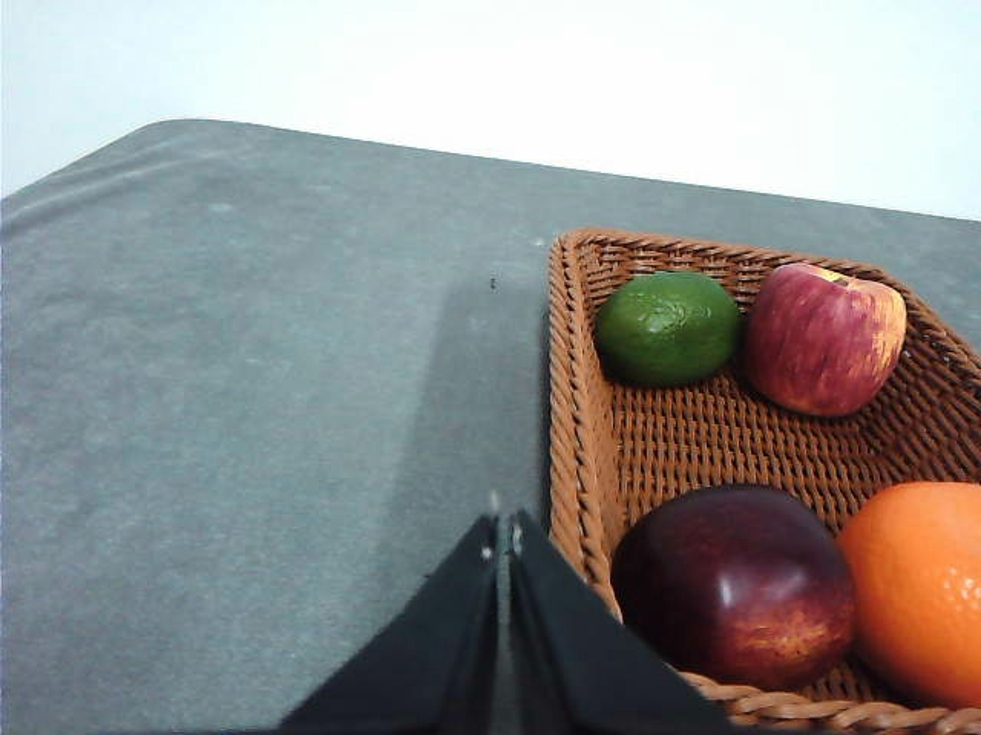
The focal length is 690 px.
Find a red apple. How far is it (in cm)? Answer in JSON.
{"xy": [825, 339], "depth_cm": 32.2}
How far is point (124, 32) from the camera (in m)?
0.667
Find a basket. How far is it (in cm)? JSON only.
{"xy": [570, 444], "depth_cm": 23.2}
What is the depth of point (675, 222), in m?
0.624
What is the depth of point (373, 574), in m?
0.258
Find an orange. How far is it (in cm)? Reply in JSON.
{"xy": [918, 588], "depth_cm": 20.2}
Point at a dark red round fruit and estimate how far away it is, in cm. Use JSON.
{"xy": [734, 582], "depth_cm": 19.0}
